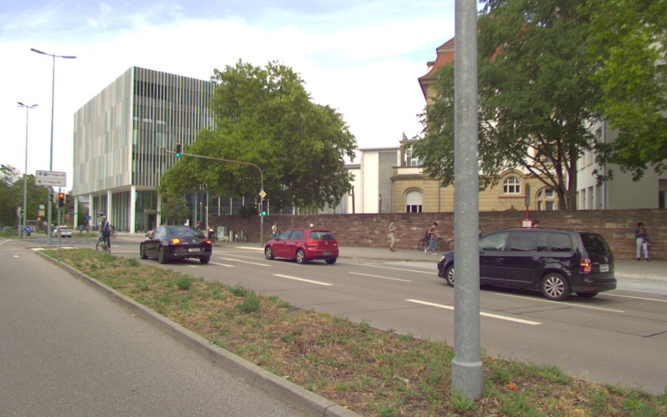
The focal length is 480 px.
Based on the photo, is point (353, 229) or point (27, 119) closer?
point (353, 229)

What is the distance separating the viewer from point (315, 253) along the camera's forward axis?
62.5 feet

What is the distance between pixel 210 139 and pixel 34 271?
24450 millimetres

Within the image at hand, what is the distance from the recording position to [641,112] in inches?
610

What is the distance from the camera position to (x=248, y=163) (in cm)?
3493

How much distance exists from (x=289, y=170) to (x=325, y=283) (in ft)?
107

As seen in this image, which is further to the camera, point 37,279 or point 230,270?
point 230,270

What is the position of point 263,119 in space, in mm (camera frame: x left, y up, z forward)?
(5887, 7298, 40431)

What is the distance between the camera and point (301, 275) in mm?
15398

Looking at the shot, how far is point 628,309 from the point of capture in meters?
10.1

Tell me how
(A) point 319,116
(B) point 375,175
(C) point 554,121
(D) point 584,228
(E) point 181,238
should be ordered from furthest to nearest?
1. (B) point 375,175
2. (A) point 319,116
3. (C) point 554,121
4. (E) point 181,238
5. (D) point 584,228

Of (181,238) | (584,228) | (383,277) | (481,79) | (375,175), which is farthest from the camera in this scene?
(375,175)

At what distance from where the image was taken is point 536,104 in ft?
66.8

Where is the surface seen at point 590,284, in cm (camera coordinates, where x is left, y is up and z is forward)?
(-547, -158, 1052)

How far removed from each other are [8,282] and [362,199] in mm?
63053

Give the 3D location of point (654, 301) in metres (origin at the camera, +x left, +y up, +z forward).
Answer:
(-7.64, -2.15, 11.84)

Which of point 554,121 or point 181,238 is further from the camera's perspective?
point 554,121

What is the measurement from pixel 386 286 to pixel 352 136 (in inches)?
1225

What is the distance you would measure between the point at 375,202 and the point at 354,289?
61152 mm

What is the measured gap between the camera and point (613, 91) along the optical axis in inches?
667

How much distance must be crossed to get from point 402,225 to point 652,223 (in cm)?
1286

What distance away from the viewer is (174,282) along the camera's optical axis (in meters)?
11.2

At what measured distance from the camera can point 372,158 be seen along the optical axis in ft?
240
